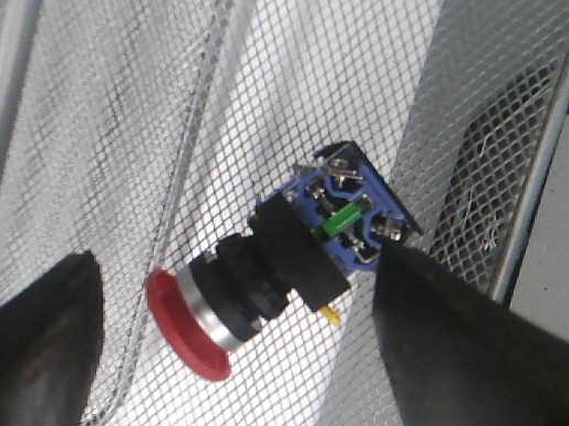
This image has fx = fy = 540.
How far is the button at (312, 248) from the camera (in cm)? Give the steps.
Physical span ≈ 8.6 cm
Edges: (176, 351), (390, 190)
Apparent span = √((390 − 176)² + (351 − 190)²) = 268 px
Depth = focal length × physical span ÷ apparent span = 540 × 8.6 ÷ 268 = 17.3 cm
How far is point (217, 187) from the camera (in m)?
0.271
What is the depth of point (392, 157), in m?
0.260
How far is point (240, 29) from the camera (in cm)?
26.7
